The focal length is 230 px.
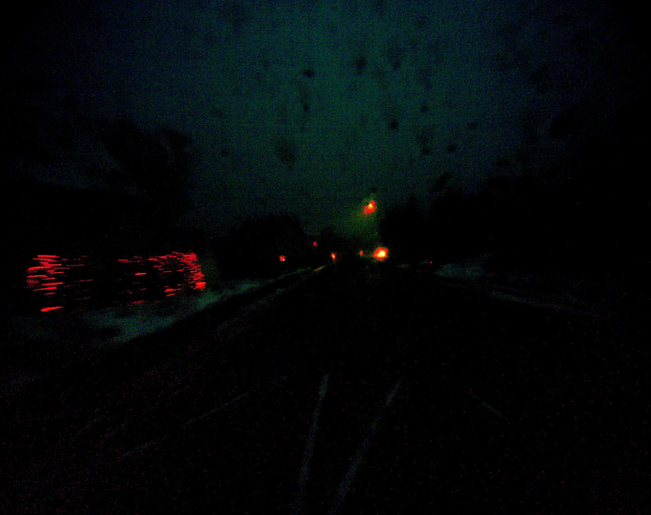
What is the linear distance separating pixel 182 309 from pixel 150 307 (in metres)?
0.93

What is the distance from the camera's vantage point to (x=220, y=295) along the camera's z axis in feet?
31.1

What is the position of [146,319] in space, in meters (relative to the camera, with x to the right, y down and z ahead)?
(-4.87, 1.59, 6.16)

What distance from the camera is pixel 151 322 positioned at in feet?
19.5

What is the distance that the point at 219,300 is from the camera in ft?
28.6

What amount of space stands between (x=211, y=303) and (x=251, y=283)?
8.27 metres

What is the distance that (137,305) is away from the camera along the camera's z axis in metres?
7.85

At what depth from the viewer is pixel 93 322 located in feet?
18.2

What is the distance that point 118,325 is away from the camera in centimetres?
546

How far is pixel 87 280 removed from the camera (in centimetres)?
640

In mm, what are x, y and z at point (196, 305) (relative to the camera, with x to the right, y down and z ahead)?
(-4484, 1545, 7845)

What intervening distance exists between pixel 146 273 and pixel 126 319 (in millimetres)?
3062

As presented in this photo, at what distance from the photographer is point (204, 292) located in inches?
401

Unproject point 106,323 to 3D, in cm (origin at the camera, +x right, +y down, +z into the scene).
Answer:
(-534, 154, 554)

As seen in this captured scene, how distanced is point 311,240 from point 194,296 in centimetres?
5489

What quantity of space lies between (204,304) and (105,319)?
8.78 feet

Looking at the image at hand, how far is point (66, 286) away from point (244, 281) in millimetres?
11615

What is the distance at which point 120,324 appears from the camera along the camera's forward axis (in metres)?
5.50
